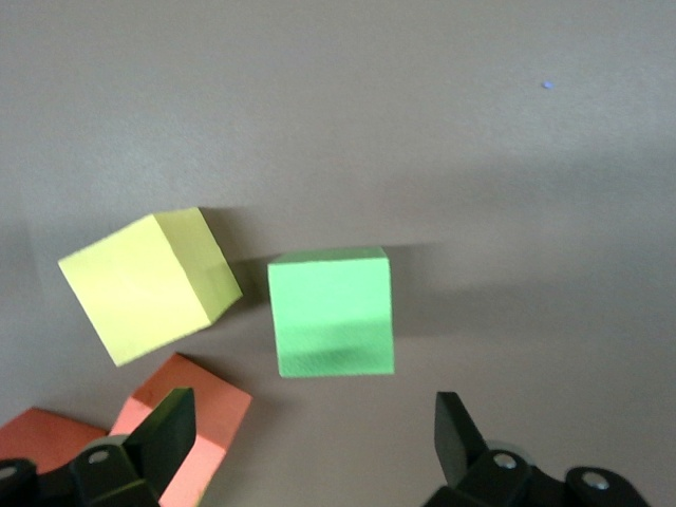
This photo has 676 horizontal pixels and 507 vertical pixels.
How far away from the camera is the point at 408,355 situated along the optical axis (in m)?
0.273

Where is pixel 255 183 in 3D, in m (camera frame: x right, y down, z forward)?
(-0.054, -0.047, 0.257)

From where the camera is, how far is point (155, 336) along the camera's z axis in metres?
0.217

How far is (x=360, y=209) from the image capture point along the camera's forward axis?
25.6cm

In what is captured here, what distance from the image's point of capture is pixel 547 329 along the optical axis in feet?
0.867

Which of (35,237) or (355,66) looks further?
(35,237)

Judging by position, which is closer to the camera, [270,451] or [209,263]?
[209,263]

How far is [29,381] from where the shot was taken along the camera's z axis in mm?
293

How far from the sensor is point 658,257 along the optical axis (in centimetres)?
25.2

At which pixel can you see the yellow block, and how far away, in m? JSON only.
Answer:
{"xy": [149, 283], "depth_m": 0.212}

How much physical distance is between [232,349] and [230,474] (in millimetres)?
99

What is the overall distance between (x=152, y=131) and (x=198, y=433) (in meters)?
0.184

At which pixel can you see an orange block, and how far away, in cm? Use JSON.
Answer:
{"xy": [221, 408], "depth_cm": 25.9}

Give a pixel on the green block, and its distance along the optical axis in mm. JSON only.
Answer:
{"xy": [330, 313], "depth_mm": 208}

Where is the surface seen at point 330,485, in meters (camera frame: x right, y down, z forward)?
(-0.008, 0.165, 0.295)

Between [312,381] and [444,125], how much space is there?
0.187 metres

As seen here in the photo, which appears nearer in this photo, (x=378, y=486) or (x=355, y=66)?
(x=355, y=66)

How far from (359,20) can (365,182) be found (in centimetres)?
9.3

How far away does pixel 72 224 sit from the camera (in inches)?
10.56

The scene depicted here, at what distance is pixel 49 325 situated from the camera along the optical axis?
0.931ft
